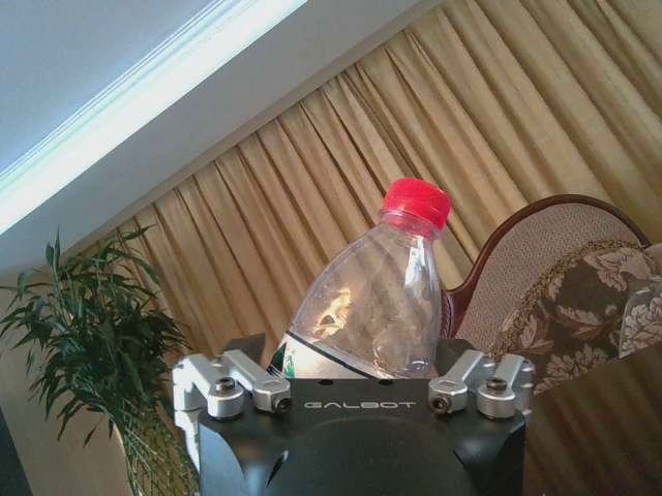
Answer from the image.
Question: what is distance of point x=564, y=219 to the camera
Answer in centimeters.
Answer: 157.2 centimeters

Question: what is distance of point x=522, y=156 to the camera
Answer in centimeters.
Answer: 214.6 centimeters

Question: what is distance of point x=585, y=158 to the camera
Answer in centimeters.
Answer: 205.0 centimeters

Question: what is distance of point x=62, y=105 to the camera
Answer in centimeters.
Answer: 182.5 centimeters

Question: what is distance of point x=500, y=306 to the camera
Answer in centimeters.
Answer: 159.5 centimeters

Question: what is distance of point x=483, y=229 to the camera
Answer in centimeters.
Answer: 218.3 centimeters

